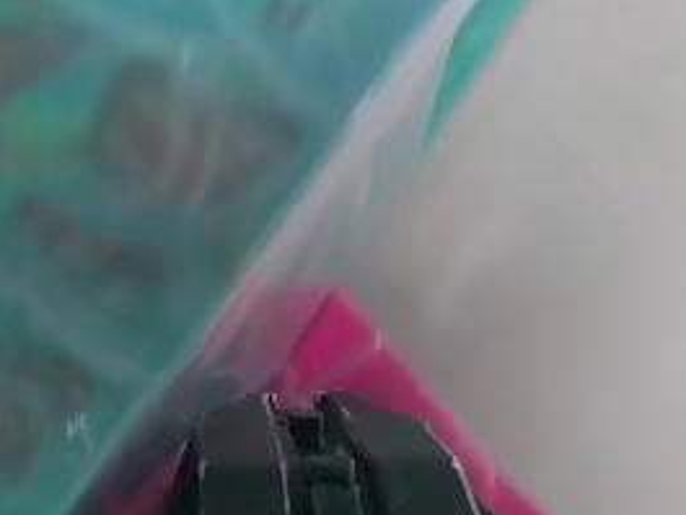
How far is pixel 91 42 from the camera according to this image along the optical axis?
9.2 cm

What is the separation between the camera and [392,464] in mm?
74

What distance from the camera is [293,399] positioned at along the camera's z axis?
0.10 m

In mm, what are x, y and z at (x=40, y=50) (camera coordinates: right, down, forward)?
(-28, -19, 92)

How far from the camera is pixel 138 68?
3.58 inches

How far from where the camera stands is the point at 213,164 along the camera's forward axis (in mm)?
86

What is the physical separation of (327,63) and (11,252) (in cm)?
3.2

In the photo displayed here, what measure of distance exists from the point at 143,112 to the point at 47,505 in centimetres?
3.5

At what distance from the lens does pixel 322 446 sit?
8.2 centimetres

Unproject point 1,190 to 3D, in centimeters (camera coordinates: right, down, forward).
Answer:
(-2.9, -0.6, 8.4)

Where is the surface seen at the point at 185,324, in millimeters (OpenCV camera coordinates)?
(-13, 5, 80)

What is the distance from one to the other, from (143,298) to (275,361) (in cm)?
2.6

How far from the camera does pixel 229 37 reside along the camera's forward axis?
9.3 centimetres

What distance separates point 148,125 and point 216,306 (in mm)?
18

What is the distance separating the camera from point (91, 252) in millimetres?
82

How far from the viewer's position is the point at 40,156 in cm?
8.6
